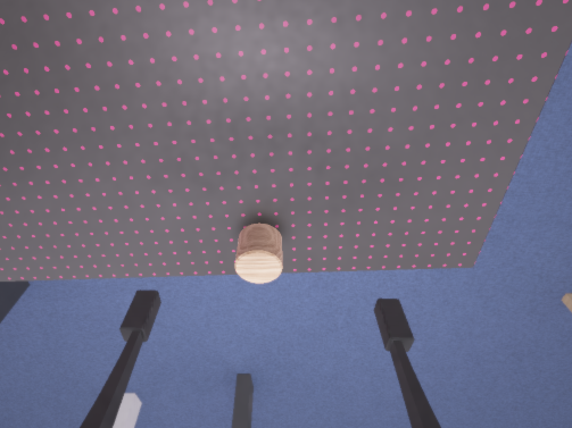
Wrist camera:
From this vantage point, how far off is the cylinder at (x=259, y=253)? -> 6.7 in
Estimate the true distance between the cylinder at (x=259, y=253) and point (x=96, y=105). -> 4.1 in
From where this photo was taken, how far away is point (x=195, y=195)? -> 6.9 in
